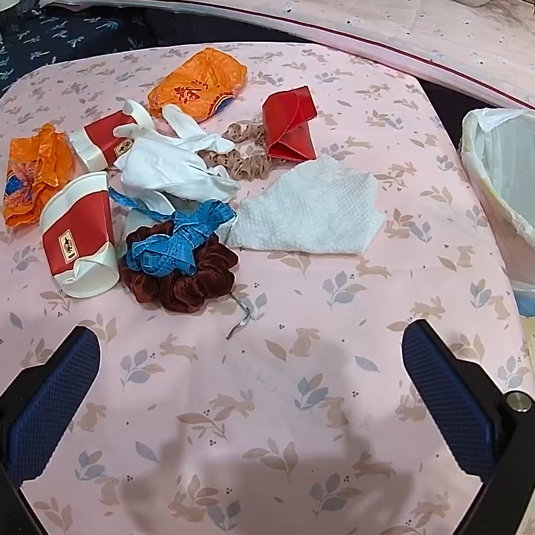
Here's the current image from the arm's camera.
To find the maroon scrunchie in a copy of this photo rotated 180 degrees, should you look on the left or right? right
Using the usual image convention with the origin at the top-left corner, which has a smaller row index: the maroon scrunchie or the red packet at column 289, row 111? the red packet
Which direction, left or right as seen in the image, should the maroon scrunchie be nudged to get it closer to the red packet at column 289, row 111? right
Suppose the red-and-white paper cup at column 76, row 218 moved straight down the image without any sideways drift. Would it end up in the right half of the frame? no
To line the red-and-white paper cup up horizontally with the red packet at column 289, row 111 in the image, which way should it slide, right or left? right
